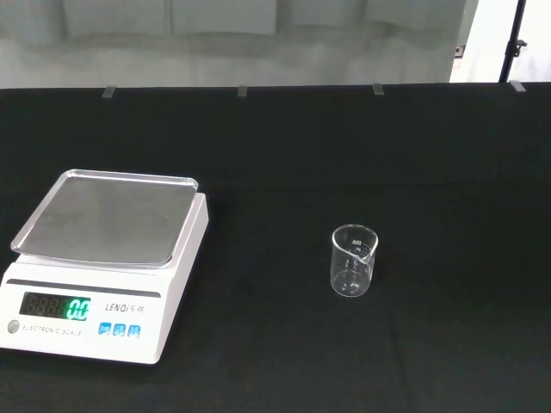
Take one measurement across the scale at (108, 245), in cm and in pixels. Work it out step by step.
Actual size ≈ 18.9 cm
Edges: (20, 255), (188, 273)
Apparent size = √((188 − 20)² + (273 − 255)²) = 169 px
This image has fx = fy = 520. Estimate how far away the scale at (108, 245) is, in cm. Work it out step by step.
Distance = focal length × actual size / apparent size = 520 × 18.9 / 169 = 58.2 cm
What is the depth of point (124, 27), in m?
1.21
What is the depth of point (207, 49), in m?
1.27
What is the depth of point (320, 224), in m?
0.74
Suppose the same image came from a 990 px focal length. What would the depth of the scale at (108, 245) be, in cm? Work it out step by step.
Distance = focal length × actual size / apparent size = 990 × 18.9 / 169 = 110.7 cm
